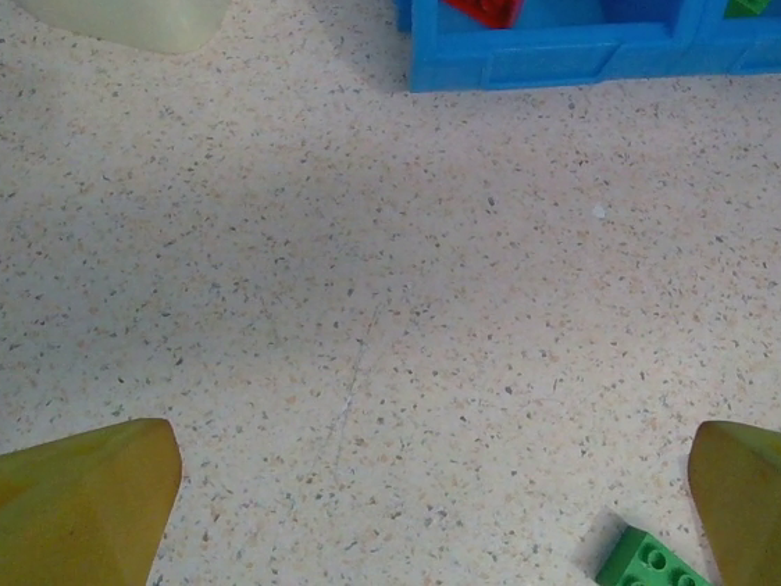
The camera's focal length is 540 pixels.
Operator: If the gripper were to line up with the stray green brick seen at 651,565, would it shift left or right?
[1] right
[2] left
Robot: 1
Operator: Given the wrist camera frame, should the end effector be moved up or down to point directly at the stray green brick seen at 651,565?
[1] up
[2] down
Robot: 2
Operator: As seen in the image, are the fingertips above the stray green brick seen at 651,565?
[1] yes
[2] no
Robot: 1
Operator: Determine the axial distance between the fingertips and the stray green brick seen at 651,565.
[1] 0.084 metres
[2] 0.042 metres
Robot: 1
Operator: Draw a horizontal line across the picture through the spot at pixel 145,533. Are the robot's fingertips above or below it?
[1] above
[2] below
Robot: 1
